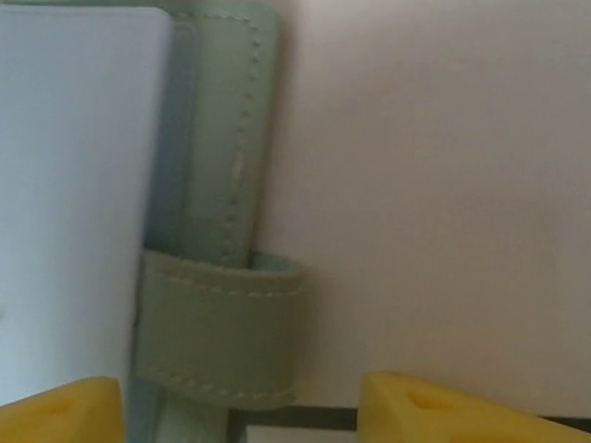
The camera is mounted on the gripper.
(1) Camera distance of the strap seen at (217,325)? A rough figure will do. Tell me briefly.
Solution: 9 cm or so.
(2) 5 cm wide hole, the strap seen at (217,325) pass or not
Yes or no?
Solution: yes
